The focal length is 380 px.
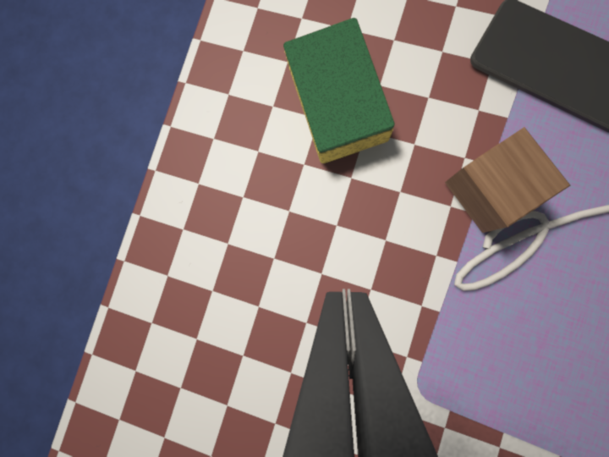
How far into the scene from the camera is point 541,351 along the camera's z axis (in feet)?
1.046

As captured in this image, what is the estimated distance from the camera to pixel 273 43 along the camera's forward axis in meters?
0.372

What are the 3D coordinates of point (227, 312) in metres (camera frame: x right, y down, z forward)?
(-0.071, 0.078, 0.351)

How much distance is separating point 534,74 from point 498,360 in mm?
249

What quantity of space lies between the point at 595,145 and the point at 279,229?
287 mm

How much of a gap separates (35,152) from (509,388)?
129.4 cm

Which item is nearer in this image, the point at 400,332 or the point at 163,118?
the point at 400,332

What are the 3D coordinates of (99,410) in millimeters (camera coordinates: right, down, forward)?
(-191, 170, 354)

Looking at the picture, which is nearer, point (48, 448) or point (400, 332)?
point (400, 332)

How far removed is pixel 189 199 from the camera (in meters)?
0.365

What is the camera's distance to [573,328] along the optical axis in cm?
31.8

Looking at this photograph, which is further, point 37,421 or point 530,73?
point 37,421

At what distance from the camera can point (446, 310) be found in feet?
1.081

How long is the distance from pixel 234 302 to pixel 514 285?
0.247 metres

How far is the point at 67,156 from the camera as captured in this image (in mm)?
1101

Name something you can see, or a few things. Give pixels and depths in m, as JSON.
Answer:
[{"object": "sponge", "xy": [339, 90], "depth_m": 0.320}, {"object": "block", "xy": [507, 182], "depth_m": 0.282}, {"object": "phone", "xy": [547, 60], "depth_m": 0.334}]

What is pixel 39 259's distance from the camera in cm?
107.8

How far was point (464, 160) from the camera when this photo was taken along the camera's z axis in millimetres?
343
